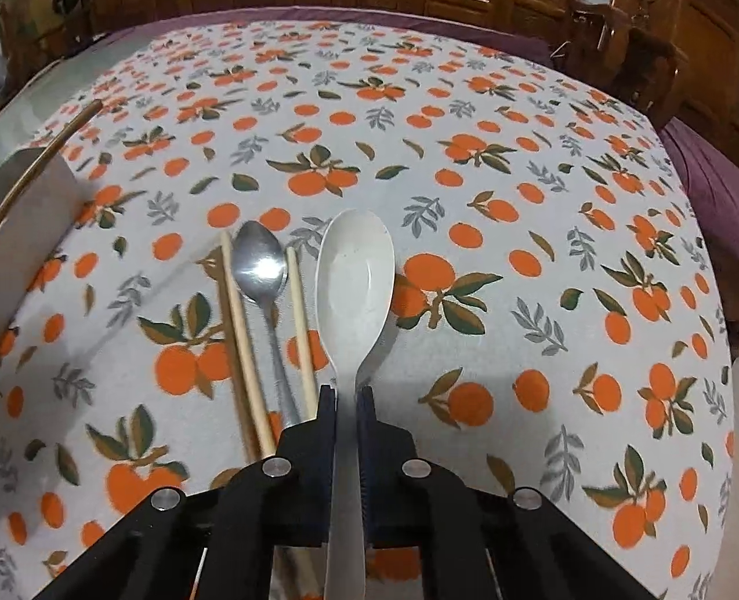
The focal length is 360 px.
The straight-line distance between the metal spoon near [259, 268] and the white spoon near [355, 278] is 56 millimeters.
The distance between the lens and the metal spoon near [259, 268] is 176 millimeters.
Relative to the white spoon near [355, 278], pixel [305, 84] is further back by 150 millimeters.
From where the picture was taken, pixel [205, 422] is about 143 millimeters away.
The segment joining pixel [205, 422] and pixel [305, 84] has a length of 312 millimeters.
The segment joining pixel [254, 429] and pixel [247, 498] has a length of 83 millimeters.
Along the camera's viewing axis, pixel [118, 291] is 176 millimeters out.
